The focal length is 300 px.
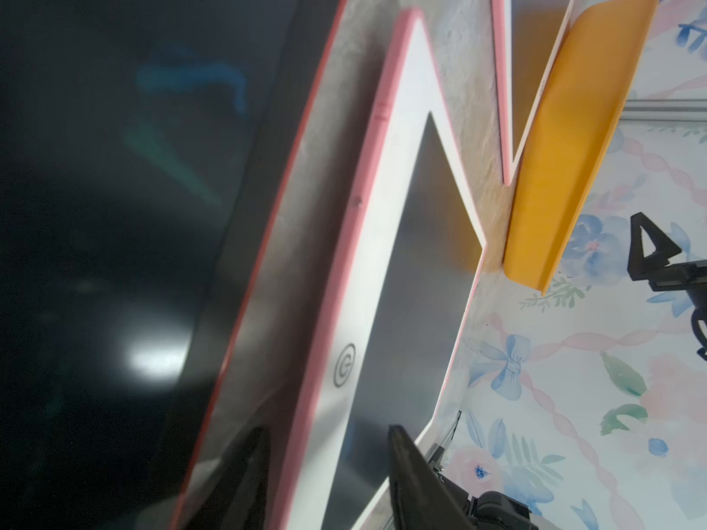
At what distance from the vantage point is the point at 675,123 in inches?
26.95

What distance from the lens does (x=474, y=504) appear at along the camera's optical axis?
47.4 centimetres

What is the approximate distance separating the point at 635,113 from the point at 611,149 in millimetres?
71

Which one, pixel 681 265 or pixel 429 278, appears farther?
pixel 681 265

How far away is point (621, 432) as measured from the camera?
648 mm

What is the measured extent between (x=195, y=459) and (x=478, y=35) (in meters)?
0.194

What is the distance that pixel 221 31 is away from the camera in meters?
0.048

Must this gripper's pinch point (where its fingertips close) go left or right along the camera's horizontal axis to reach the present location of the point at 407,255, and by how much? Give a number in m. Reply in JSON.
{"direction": "right", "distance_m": 0.028}

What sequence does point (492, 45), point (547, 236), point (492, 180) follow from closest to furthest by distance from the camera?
point (492, 45) → point (492, 180) → point (547, 236)

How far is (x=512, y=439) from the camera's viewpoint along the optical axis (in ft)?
2.386

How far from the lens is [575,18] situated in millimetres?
385

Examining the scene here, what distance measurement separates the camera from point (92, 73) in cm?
3.7

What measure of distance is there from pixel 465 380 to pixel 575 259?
377mm

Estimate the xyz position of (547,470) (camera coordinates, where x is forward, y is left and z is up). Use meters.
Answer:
(0.690, -0.427, -0.427)

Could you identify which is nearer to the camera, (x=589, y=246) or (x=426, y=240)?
(x=426, y=240)

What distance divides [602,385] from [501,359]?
188mm

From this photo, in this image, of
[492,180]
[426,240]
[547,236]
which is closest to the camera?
[426,240]

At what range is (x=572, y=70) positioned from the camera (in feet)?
1.075

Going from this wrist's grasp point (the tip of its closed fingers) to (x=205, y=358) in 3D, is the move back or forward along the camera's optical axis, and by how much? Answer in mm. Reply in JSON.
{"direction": "back", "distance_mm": 30}

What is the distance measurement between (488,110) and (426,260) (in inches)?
4.77

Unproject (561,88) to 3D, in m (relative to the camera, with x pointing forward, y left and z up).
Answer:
(0.326, -0.210, 0.169)

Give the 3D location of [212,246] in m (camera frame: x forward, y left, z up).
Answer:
(0.058, 0.029, 0.003)

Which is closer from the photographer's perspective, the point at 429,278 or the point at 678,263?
the point at 429,278

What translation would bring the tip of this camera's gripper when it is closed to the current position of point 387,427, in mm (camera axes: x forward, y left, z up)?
(53, -24, -23)

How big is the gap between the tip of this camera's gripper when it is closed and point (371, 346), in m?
0.031

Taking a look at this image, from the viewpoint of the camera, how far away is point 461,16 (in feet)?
0.416

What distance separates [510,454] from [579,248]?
0.475 m
